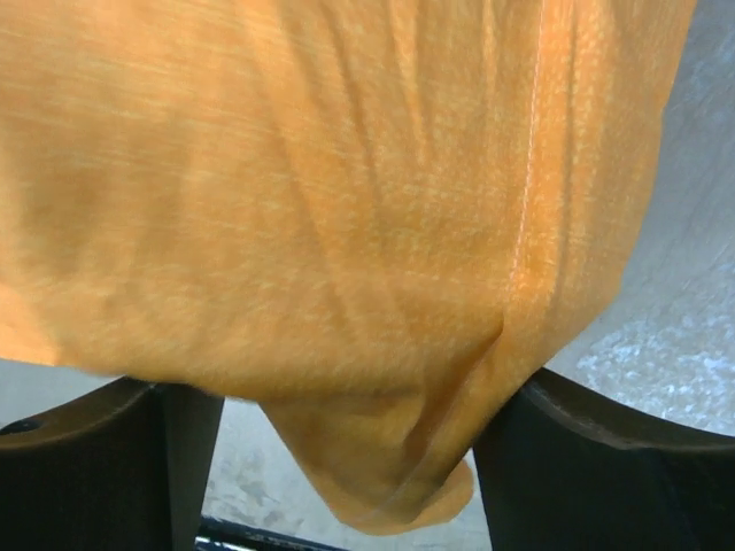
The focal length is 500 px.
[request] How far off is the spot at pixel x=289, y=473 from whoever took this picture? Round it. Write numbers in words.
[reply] thirty-three centimetres
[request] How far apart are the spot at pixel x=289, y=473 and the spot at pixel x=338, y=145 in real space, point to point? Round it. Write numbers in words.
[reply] twenty-eight centimetres
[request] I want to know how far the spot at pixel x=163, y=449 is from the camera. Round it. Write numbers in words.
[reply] ten centimetres
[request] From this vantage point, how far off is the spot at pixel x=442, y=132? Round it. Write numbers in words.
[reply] ten centimetres
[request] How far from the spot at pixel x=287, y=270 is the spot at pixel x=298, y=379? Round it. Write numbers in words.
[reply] two centimetres
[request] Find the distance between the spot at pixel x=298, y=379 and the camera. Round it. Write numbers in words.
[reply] eleven centimetres
